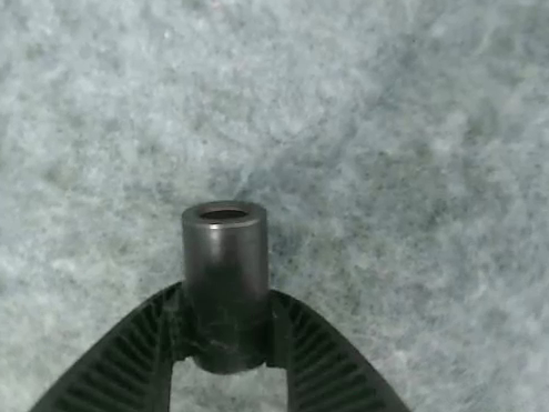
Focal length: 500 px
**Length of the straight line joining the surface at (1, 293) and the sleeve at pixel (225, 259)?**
It comes to 2.4 inches.

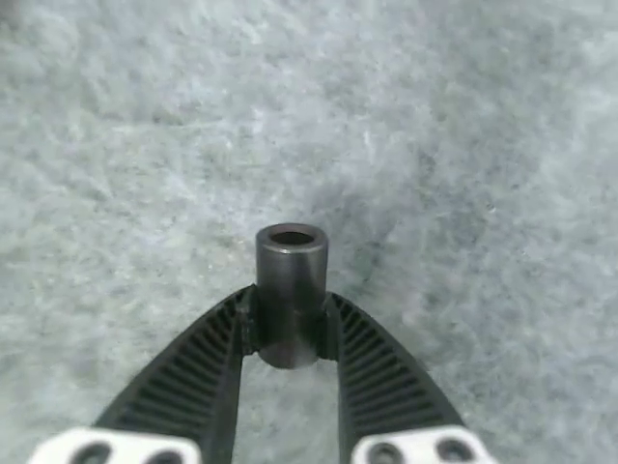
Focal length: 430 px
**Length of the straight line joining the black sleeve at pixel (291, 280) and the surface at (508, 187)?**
It comes to 3.5 inches.

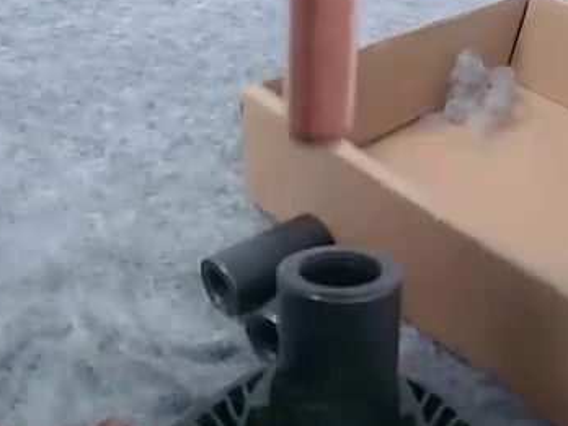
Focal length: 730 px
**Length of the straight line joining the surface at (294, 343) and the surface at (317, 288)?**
It comes to 0.4 inches.

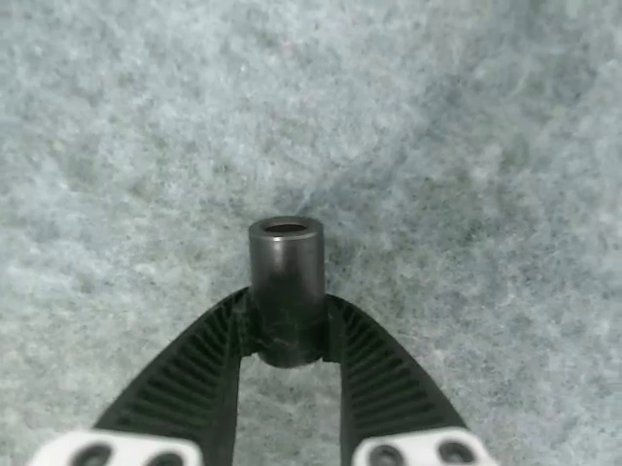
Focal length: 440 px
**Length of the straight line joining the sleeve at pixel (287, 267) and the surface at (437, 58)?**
It comes to 2.7 inches.

